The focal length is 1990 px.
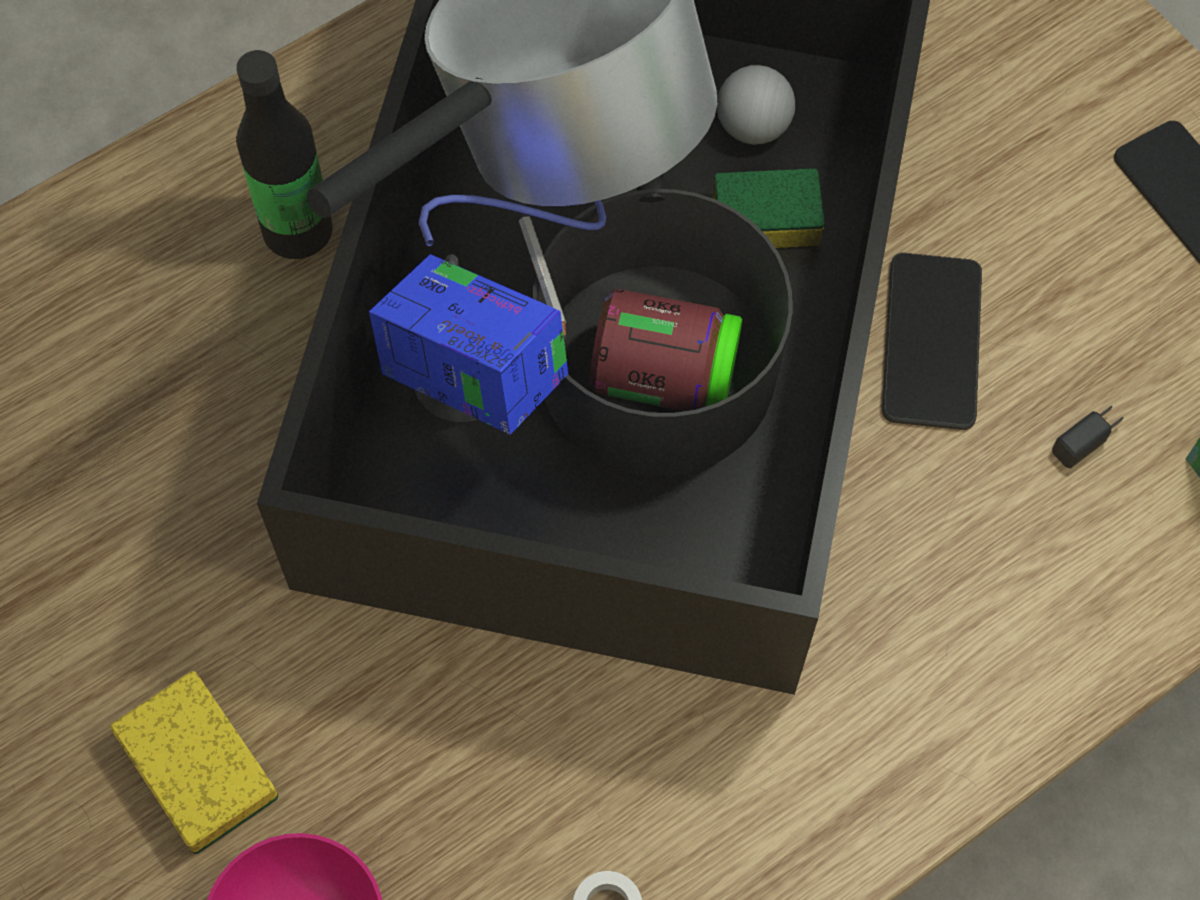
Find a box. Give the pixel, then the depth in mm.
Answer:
[470, 343], 1426 mm

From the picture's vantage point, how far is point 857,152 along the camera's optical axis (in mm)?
1719

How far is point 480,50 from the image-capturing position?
1.559 metres

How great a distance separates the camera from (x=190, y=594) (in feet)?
5.076

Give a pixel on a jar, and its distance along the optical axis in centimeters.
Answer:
(663, 351), 154.0 centimeters

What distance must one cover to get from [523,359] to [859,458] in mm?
325

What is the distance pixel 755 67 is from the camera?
1.683 metres

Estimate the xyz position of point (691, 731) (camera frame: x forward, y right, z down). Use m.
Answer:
(1.503, 0.069, 0.213)

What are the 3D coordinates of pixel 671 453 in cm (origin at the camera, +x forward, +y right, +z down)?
(154.8, 5.6, 0.3)

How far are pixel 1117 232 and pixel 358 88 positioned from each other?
66.9 cm

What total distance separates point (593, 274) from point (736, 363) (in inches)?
5.52

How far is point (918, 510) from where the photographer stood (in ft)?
5.187

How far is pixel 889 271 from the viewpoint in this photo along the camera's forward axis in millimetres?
1673

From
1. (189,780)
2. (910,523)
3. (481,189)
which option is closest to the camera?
(189,780)

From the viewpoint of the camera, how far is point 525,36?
1582 millimetres

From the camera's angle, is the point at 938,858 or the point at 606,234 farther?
the point at 606,234

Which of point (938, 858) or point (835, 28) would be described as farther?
point (835, 28)

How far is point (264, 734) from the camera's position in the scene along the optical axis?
59.06 inches

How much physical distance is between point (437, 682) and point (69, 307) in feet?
1.492
